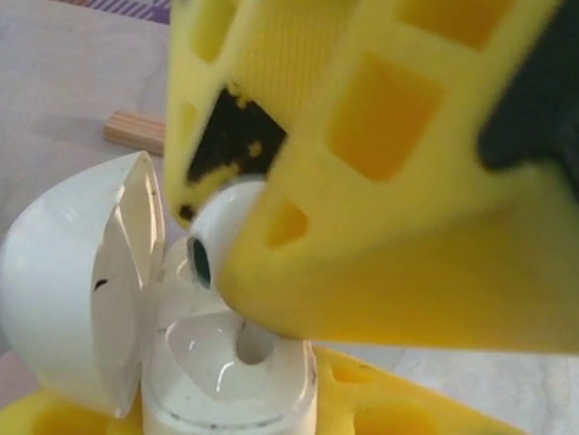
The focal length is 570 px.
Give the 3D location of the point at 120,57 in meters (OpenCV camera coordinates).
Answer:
(-0.169, -0.160, 0.544)

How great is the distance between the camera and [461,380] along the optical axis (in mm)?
331

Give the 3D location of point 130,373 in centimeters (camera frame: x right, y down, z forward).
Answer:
(-1.8, 1.8, 6.6)

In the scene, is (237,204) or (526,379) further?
(526,379)

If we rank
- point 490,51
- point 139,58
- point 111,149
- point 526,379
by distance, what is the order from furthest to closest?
point 139,58 → point 111,149 → point 526,379 → point 490,51

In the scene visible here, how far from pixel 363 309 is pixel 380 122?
0.018 m

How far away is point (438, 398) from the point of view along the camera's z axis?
0.075m

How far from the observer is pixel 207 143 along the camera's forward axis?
0.238ft

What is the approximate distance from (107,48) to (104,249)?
0.546m

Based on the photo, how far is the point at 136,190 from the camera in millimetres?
80

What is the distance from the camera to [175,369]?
0.064 m

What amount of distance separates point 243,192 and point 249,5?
24 millimetres

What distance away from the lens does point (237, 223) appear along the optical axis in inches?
2.61

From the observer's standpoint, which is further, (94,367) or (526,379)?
(526,379)

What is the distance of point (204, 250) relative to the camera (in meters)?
0.066

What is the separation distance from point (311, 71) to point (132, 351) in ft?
0.137

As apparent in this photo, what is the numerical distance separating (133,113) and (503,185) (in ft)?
1.418

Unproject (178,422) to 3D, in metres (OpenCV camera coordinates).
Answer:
(-0.011, 0.021, 0.058)

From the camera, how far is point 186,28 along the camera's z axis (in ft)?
0.263

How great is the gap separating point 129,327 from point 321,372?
2.6cm

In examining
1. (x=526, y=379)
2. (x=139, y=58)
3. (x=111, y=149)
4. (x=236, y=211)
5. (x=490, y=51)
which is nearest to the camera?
(x=490, y=51)

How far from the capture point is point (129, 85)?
0.505 m
